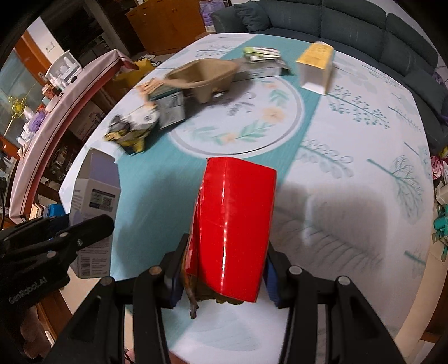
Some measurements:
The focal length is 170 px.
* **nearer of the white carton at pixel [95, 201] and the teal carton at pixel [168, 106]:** The white carton.
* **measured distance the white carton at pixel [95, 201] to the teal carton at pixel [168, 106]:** 15.5 cm.
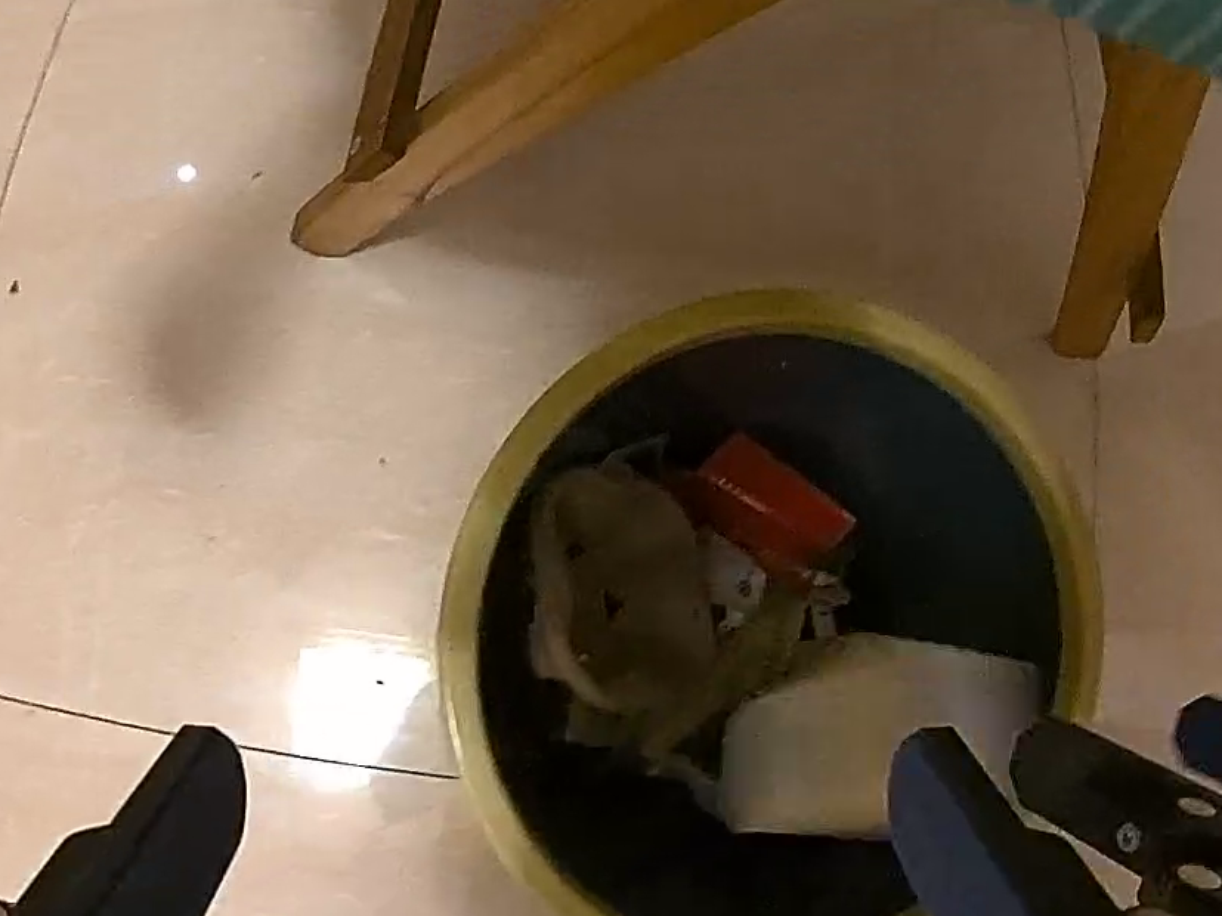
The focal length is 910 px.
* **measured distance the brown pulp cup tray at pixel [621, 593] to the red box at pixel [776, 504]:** 8.5 cm.
